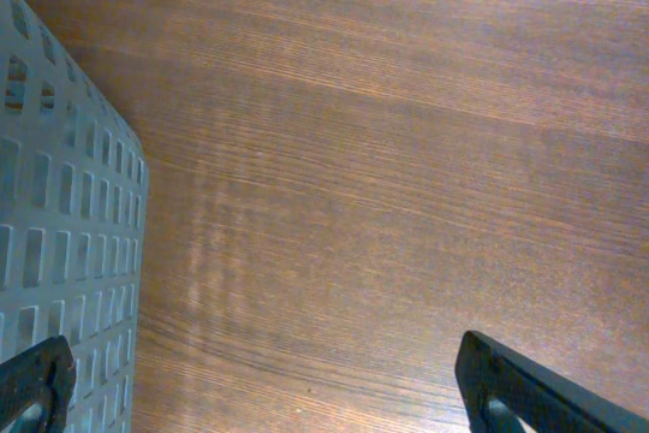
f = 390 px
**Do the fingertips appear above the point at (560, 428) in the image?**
Yes

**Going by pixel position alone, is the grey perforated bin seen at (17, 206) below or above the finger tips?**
Above

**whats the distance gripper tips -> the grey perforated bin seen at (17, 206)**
Roughly 13.5 centimeters

